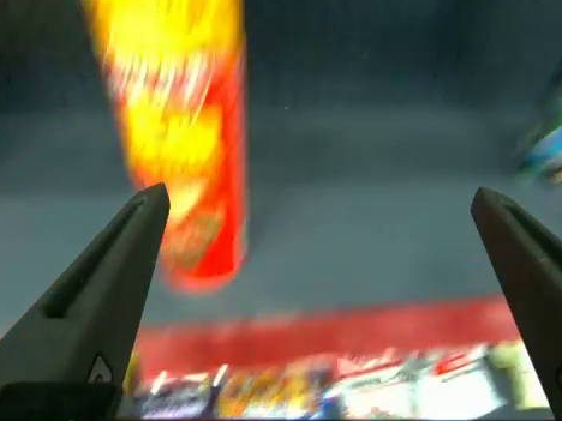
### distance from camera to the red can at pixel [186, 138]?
203 mm.

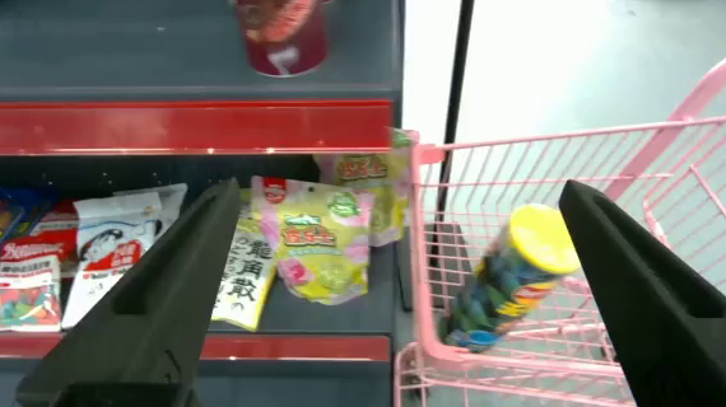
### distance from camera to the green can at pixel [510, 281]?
381 mm.

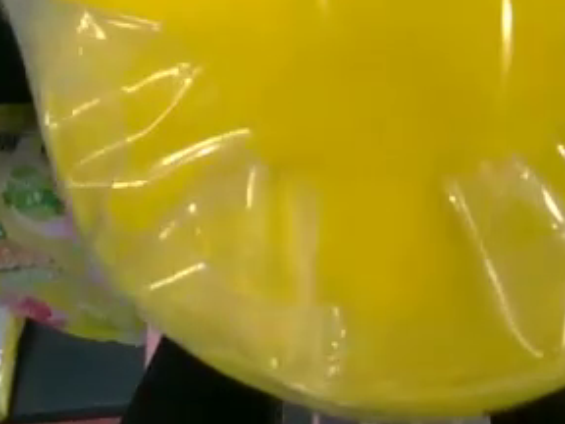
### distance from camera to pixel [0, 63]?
568 mm.

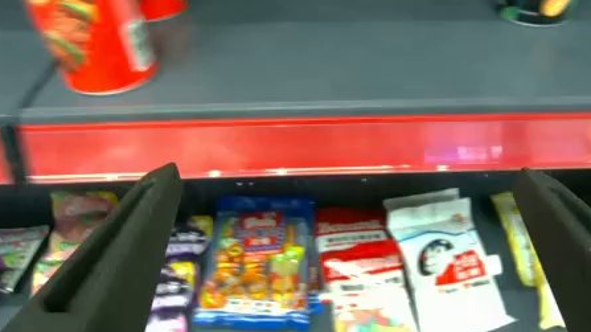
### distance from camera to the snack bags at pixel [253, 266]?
656 mm.

